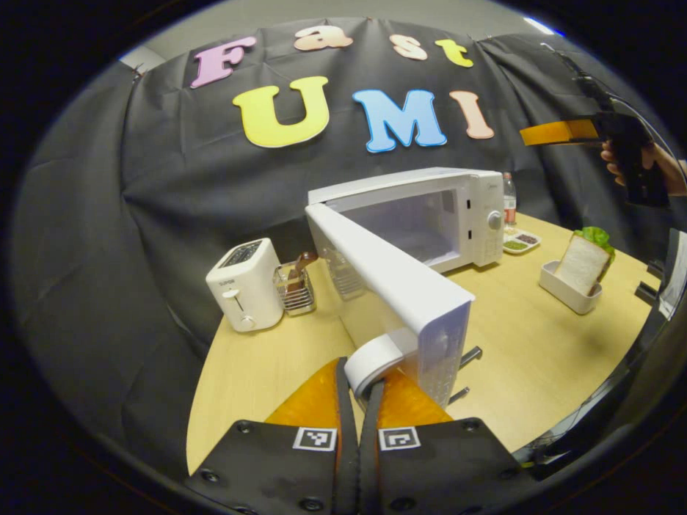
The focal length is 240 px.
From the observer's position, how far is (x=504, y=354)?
0.293 metres

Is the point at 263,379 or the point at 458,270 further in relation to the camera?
the point at 458,270

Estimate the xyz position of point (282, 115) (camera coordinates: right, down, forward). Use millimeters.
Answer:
(-226, -583, 684)

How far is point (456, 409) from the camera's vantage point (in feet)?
0.760

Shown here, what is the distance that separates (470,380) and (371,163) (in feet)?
2.709

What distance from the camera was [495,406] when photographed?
210 mm

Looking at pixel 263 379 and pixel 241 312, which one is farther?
pixel 241 312

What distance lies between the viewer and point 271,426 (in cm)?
6.7

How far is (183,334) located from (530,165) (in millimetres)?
1879

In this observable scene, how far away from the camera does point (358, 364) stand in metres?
0.122

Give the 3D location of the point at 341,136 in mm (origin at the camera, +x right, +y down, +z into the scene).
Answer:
(-12, -503, 751)

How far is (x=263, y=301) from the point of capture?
498mm

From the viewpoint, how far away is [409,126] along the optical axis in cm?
78.0

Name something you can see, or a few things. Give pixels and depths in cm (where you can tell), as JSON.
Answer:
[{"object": "white microwave", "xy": [465, 213], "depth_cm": 50.8}, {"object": "sandwich", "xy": [583, 263]}, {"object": "white toaster", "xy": [246, 286], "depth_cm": 46.8}, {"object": "white tray", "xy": [565, 294]}, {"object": "small divided dish", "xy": [521, 243], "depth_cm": 60.0}, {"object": "wire basket", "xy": [295, 286]}]

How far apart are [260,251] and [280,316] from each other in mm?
189

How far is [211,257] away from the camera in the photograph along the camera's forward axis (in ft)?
2.604

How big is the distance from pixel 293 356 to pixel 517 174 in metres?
1.286

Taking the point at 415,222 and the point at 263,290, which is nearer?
the point at 263,290
